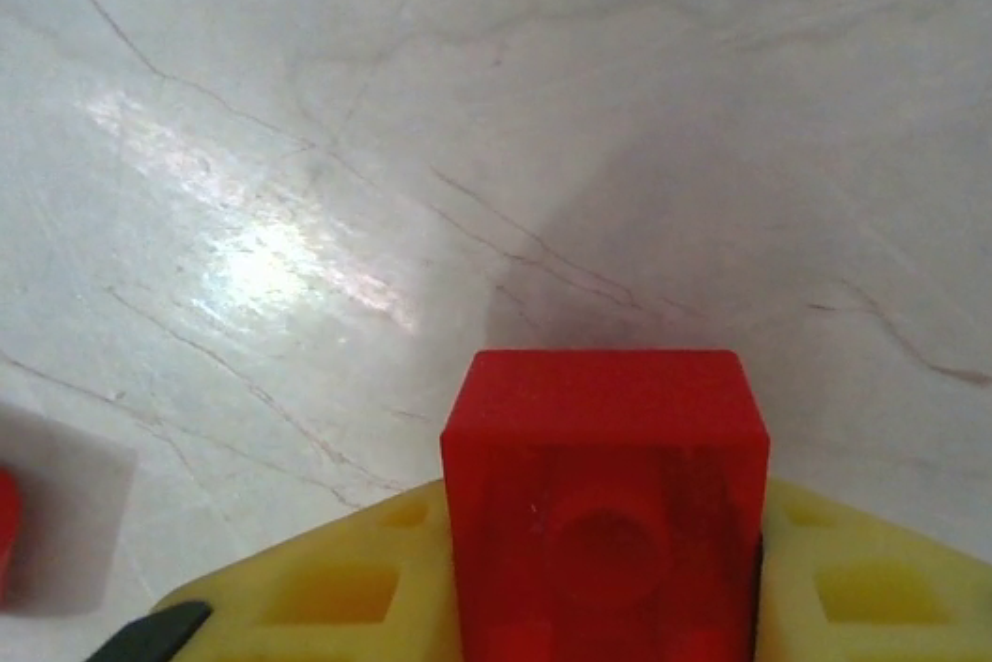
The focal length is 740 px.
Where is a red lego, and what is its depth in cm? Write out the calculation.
Pixel: (607, 471)
Edges: (451, 521), (759, 521)
Size in pixels = 759 − 451 = 308 px
Physical size ≈ 3.0 cm
Distance from the camera = focal length × physical size / size in pixels = 740 × 3.0 / 308 = 7.2 cm
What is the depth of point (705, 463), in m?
0.070
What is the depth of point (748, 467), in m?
0.070
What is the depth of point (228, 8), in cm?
8.8
